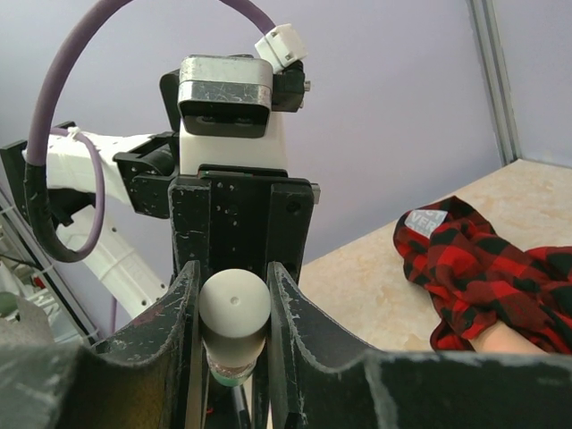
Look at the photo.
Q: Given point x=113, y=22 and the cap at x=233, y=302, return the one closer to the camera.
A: cap at x=233, y=302
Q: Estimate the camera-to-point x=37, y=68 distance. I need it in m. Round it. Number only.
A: 0.65
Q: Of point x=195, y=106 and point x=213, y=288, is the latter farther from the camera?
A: No
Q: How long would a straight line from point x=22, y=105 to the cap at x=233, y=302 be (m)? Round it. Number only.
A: 0.75
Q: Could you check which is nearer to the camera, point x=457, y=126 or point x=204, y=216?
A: point x=204, y=216
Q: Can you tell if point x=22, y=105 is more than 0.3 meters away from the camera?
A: Yes
